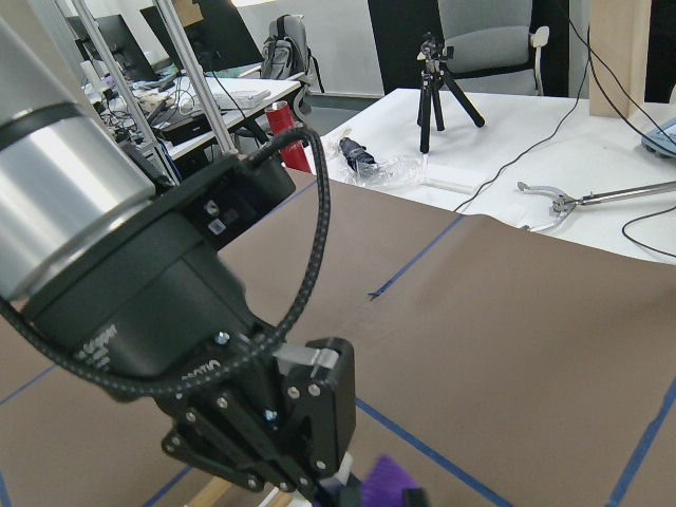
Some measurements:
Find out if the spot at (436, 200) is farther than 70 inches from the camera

no

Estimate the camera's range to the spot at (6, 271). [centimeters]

The spot at (6, 271) sits about 20.5 centimeters away.

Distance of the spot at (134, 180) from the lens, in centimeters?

23.1 centimeters.

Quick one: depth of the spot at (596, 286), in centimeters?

66.8 centimeters or so.

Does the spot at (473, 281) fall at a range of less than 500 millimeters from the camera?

no

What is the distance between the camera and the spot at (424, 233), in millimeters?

Estimated at 873 millimeters.

